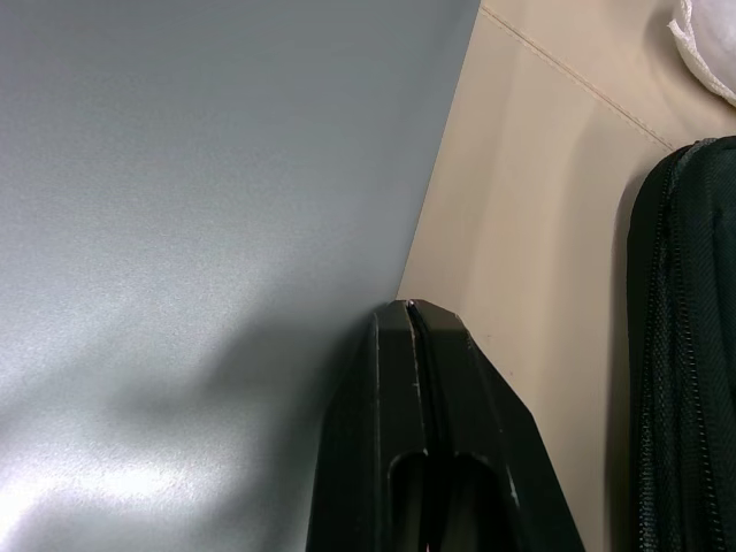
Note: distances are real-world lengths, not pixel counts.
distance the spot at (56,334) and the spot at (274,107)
The Euclidean distance from the spot at (56,334) to the spot at (274,107) measures 2.4 inches.
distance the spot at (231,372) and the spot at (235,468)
The Euclidean distance from the spot at (231,372) to the spot at (235,468) measures 0.7 inches.
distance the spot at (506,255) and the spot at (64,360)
The Euclidean distance from the spot at (506,255) to the spot at (64,360) measures 4.0 inches.
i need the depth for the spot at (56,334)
The spot at (56,334) is at a depth of 3.0 inches.
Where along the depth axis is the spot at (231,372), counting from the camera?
The spot at (231,372) sits 3.3 inches from the camera.
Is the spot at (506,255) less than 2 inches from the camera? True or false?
False
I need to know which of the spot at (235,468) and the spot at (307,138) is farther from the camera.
Checking the spot at (235,468) against the spot at (307,138), the farther from the camera turns out to be the spot at (307,138).
